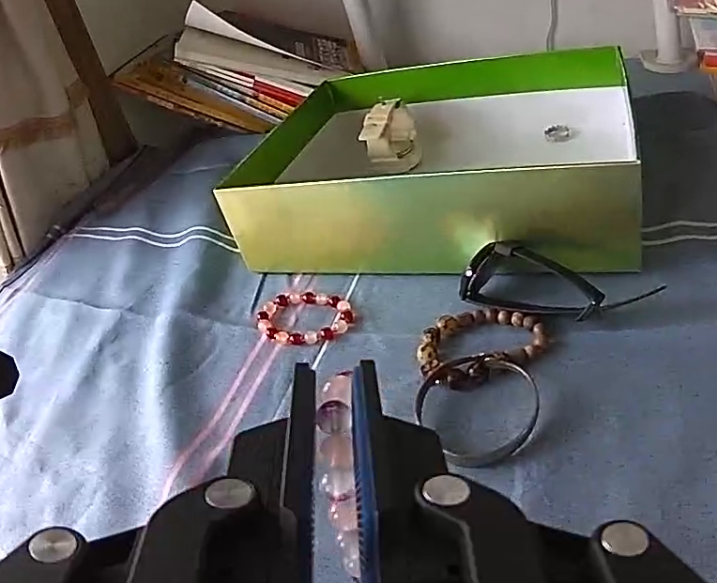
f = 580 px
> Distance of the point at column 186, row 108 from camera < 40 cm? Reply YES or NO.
NO
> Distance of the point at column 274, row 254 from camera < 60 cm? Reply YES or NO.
YES
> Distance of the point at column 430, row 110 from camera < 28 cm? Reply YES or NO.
NO
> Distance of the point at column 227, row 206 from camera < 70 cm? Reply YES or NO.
YES
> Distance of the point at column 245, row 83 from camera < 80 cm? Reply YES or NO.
YES
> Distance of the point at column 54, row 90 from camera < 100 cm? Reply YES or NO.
YES
